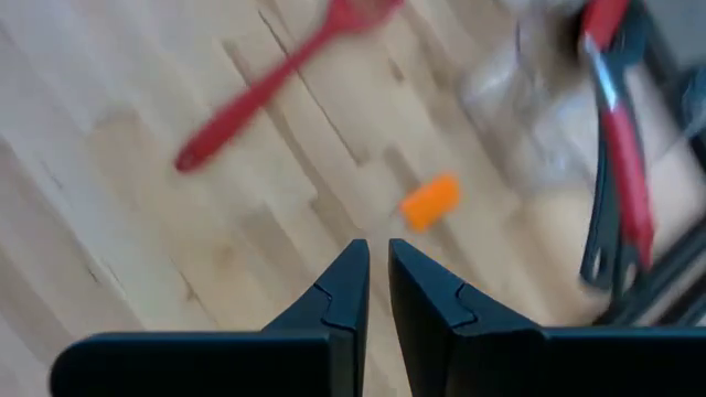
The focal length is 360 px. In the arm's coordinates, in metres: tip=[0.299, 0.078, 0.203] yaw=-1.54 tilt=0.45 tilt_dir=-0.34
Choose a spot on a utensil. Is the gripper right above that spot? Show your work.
Utensil: pixel (364, 17)
Where the gripper would land: (321, 230)
Offset right in the picture ≈ 0.037 m
Offset up in the picture ≈ 0.193 m
Picture right, in the arm's axes = (cos(yaw), sin(yaw)) = (cos(-1.54), sin(-1.54)) = (0.031, -1.000)
Picture up, in the arm's axes = (-sin(yaw), cos(yaw)) = (1.000, 0.031)
Move = offset right * picture right + offset up * picture up = 0.037 * (0.031, -1.000) + 0.193 * (1.000, 0.031) = (0.194, -0.031) m
New position = tip + move = (0.299, 0.078) + (0.194, -0.031) = (0.493, 0.047) m
Length of the move = sqrt(0.194^2 + (-0.031)^2) = 0.196 m
Lined up (within 0.02 m)? 0.196 >= 0.02, so no
